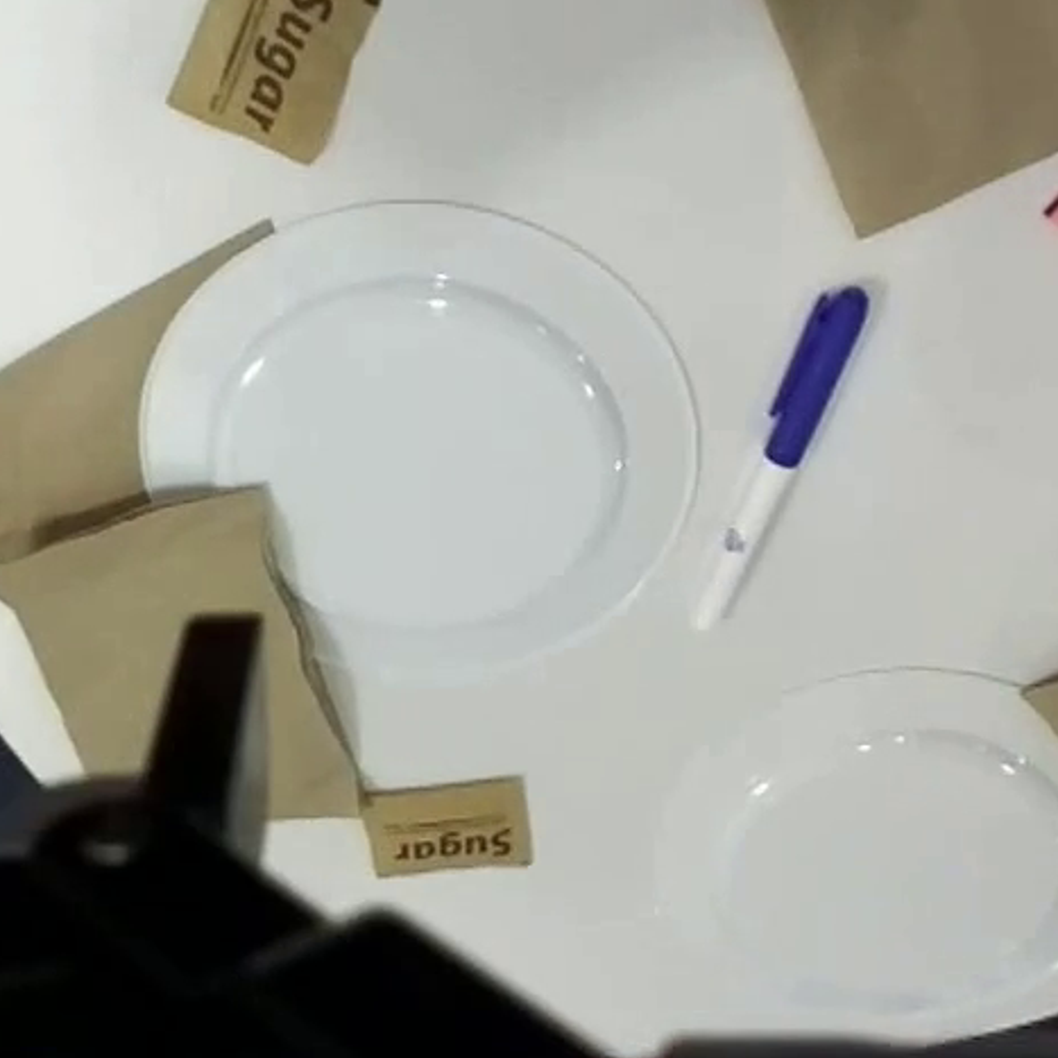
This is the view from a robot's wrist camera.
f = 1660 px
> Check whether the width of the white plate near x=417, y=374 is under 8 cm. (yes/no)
No
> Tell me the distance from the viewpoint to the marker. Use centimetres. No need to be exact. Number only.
52
